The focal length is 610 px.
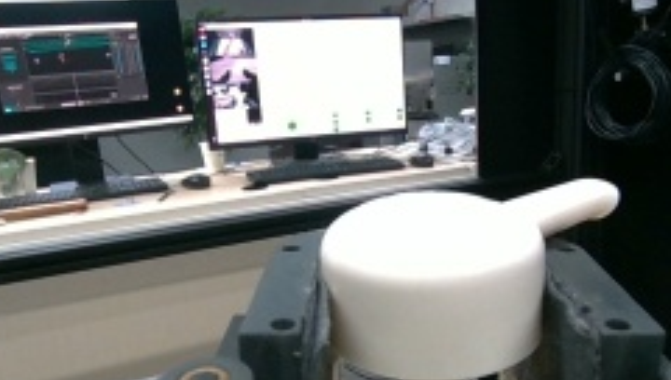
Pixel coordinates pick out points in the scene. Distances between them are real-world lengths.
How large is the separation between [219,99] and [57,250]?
0.892 m

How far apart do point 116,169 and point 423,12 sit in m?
4.460

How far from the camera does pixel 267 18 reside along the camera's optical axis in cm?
172.7

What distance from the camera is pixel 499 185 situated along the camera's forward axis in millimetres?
1210

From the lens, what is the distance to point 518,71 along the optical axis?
1.220 meters

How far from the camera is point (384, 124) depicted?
1862 mm

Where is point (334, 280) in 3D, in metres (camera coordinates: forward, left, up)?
(0.088, 0.000, -0.013)

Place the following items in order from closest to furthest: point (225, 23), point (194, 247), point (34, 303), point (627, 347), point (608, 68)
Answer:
1. point (627, 347)
2. point (194, 247)
3. point (608, 68)
4. point (34, 303)
5. point (225, 23)

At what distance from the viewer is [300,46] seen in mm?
1759

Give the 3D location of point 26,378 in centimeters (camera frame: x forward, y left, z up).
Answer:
(138.6, 69.8, -42.9)

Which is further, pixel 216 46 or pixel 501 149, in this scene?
pixel 216 46

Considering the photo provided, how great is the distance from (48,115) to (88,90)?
0.385 ft

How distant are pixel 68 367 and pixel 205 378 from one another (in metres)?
1.523

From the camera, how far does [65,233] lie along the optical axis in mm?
1270

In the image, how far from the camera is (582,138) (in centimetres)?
118.3

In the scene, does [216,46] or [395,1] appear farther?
[395,1]

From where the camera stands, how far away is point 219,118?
1727 millimetres

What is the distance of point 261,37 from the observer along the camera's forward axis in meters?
1.726

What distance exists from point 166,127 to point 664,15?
4.155ft

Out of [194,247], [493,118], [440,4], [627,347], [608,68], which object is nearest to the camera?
[627,347]

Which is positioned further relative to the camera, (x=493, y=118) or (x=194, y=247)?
(x=493, y=118)

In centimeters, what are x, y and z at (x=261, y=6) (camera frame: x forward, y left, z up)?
(601.7, 69.6, 174.1)

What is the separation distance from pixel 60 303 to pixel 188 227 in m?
0.602
